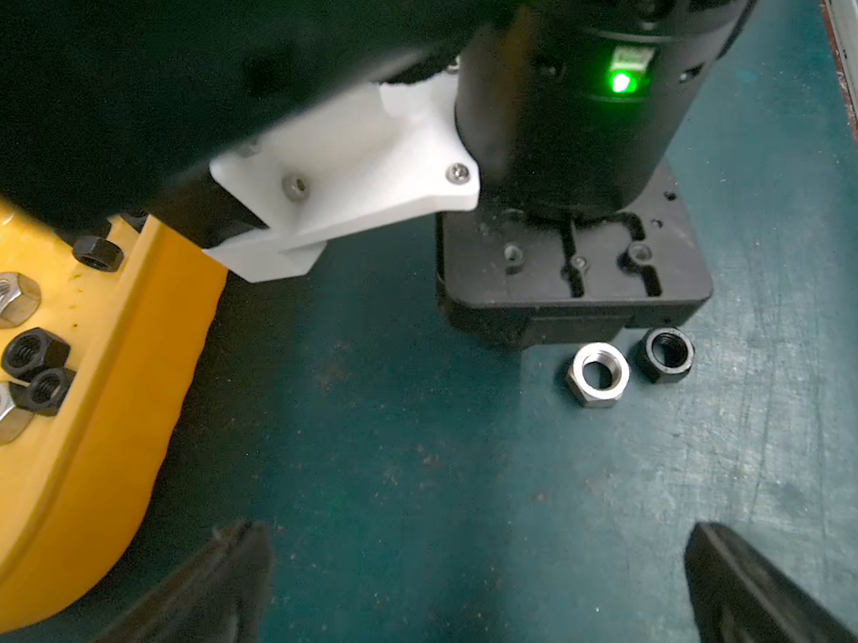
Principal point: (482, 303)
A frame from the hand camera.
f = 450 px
[request] Along the camera's axes (x forward, y right, z up), how many centimetres is the shiny silver nut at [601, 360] from the gripper's fingertips in x, in y, and in z? Make each value positive if it lies on that axis's positive side of the fingertips.
[reply] [10.1, 5.5, 2.4]
